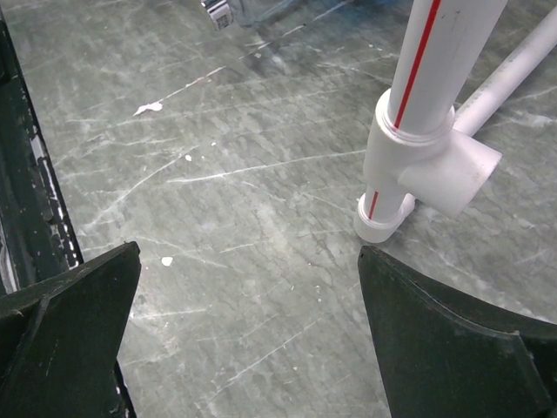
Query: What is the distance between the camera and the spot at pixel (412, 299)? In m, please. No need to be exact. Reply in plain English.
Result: It's 0.09 metres away.
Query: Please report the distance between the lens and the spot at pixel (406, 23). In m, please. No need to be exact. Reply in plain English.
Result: Looks like 0.41 metres.
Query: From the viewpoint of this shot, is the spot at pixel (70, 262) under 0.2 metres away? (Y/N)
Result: N
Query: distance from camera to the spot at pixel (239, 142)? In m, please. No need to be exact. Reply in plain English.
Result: It's 0.38 metres away.
